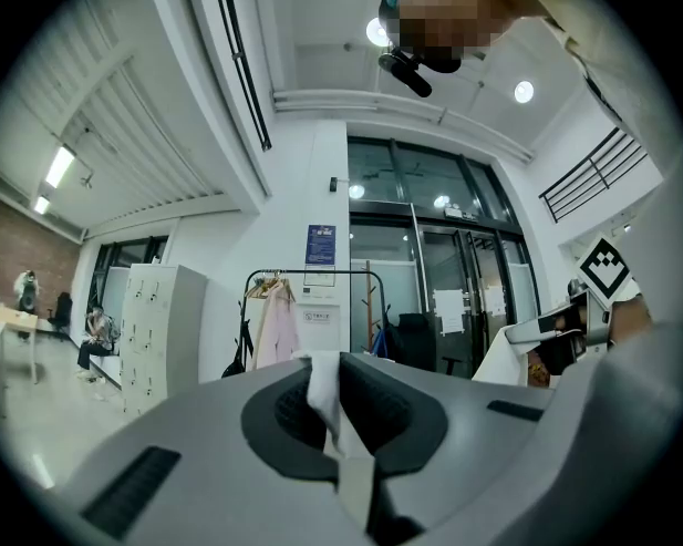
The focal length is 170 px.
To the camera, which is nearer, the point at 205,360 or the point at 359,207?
the point at 205,360

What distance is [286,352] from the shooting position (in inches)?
41.49

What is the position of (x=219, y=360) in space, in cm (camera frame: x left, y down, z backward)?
(124.6, 90.8, -138.0)

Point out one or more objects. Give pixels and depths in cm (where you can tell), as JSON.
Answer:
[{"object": "cloth", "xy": [322, 394]}, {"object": "black clothes rack", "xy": [339, 271], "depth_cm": 128.5}]

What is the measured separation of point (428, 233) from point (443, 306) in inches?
42.65

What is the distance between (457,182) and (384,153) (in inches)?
64.38

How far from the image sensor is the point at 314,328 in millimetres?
1558

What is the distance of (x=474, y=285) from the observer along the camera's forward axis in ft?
6.863

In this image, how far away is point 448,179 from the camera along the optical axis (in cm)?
283.2

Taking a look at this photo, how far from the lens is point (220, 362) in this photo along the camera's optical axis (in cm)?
137.5

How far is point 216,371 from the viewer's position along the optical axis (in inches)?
52.92

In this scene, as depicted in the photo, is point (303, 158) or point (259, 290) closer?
point (259, 290)

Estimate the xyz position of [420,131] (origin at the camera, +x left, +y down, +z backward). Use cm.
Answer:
(-160.7, -285.9, -260.7)

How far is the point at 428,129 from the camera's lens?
2634 millimetres

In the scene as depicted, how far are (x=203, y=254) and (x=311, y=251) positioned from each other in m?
1.370

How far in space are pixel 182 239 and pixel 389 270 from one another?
9.292 feet

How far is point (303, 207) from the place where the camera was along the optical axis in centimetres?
188.9

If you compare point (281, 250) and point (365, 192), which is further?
point (365, 192)
